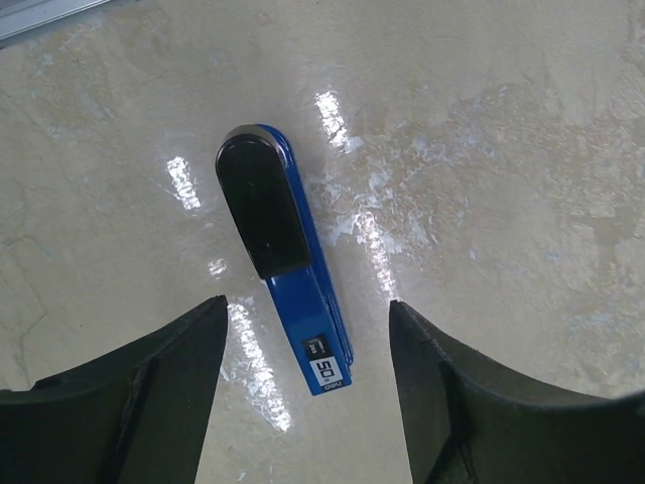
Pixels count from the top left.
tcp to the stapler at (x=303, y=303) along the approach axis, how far Looks like 26 millimeters.
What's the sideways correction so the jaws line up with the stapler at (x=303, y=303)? Something like 4 millimeters left.
